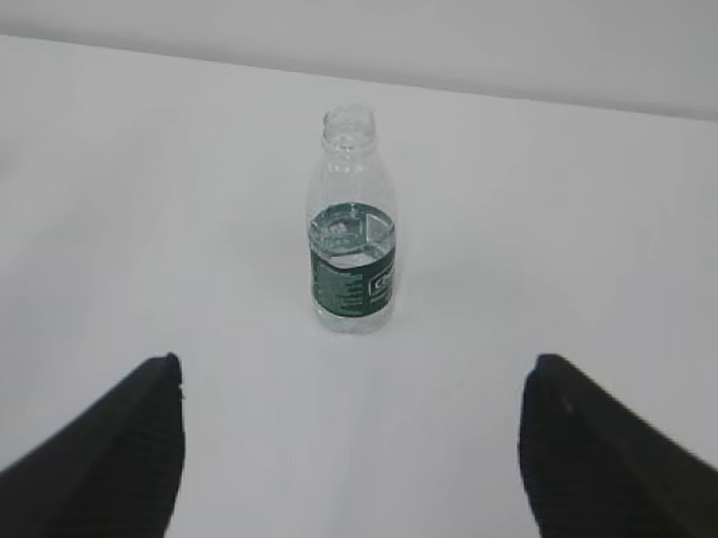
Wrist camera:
Q: From where this photo was taken, how far away is the surface at x=273, y=262?
[A] 52.5 centimetres [B] 11.7 centimetres [C] 24.8 centimetres
A: [A]
Q: From where this photo was taken, how far away is the bottle located at x=352, y=243?
[A] 41.1 centimetres [B] 21.3 centimetres
A: [A]
Q: From where this photo was taken, how far away is the surface at x=432, y=129?
[A] 98.2 centimetres [B] 40.6 centimetres [C] 152.7 centimetres [D] 63.2 centimetres
A: [D]
Q: From where this photo was taken, how far away is the surface at x=242, y=454?
[A] 71.4 centimetres [B] 203.2 centimetres [C] 120.5 centimetres [D] 42.4 centimetres
A: [D]
Q: From where this photo was taken, how far away is the surface at x=542, y=185?
[A] 127.5 centimetres [B] 58.2 centimetres
A: [B]
